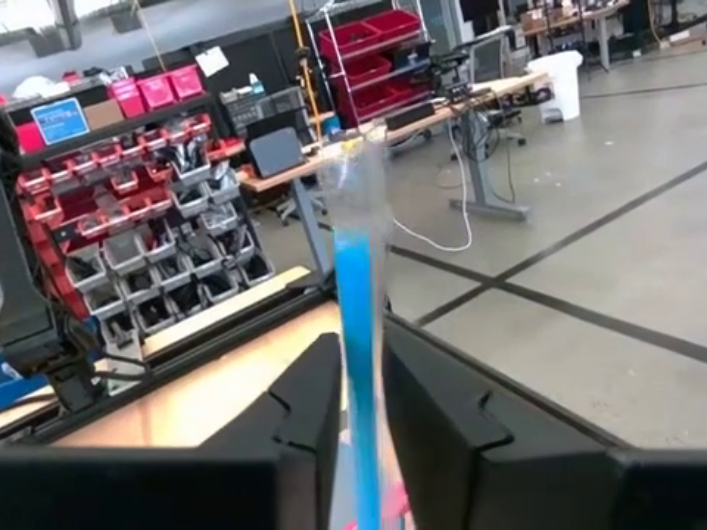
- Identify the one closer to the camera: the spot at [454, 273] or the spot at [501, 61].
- The spot at [454, 273]
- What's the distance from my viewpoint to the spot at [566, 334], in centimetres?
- 187 centimeters
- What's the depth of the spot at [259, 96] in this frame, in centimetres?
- 491 centimeters
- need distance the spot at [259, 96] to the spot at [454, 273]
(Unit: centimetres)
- 329 centimeters
